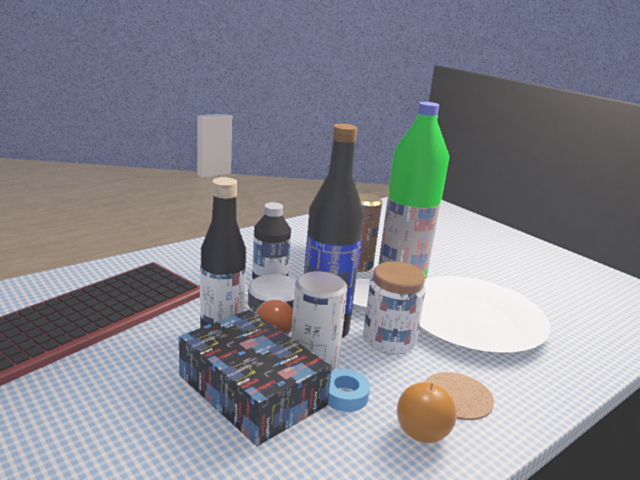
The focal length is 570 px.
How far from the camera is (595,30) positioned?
12.485 feet

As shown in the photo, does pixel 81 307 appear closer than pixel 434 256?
Yes

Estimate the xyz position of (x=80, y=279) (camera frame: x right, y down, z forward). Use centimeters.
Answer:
(-38.5, 6.4, 92.4)

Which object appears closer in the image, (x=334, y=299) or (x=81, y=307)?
(x=334, y=299)

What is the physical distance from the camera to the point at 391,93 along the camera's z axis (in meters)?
3.917

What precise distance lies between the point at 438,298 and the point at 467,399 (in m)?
0.254

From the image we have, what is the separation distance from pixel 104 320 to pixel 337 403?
346 mm

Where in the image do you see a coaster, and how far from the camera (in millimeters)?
[465, 394], 732 millimeters

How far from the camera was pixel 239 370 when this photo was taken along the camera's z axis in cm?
64.7

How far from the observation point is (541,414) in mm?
715

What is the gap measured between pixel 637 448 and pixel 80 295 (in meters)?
1.112

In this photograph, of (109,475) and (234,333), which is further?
(234,333)

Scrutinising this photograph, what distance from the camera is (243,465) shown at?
0.599m

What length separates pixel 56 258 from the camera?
2700 mm

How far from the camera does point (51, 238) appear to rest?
2891 mm

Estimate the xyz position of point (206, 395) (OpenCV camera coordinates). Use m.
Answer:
(-0.135, 0.184, 0.681)

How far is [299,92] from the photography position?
12.759 ft

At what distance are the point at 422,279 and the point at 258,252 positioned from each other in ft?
0.959

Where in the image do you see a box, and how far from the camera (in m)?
[254, 374], 0.643 m
